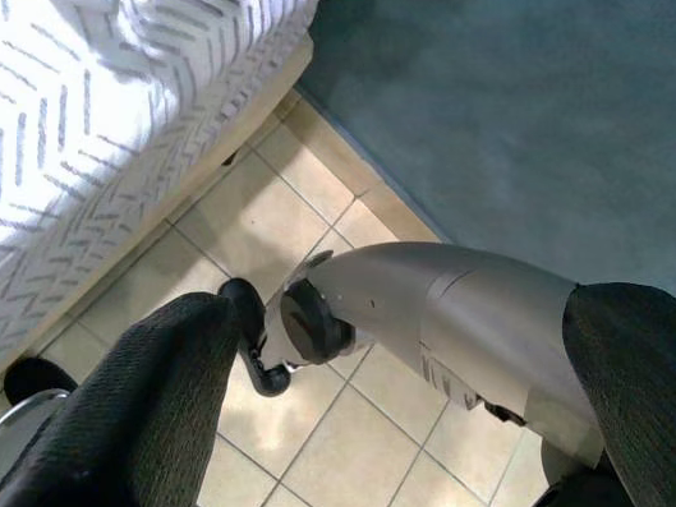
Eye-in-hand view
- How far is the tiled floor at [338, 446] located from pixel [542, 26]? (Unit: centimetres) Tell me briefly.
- About 64.7 cm, straight-line.
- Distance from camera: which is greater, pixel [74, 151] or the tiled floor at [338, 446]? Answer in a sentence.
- It would be the tiled floor at [338, 446].
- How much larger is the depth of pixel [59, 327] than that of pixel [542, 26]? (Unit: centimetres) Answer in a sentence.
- Pixel [59, 327] sits 13.5 cm further back.
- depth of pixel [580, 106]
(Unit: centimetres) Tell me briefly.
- About 57.0 cm from the camera.
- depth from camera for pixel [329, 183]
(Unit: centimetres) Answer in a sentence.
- I'd say 89.5 cm.
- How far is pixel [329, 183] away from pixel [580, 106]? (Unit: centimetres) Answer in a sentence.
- It comes to 43.7 cm.
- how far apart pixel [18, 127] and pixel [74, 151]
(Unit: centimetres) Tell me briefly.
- Around 3.0 cm.
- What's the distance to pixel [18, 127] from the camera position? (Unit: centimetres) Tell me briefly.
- Roughly 29.8 cm from the viewpoint.
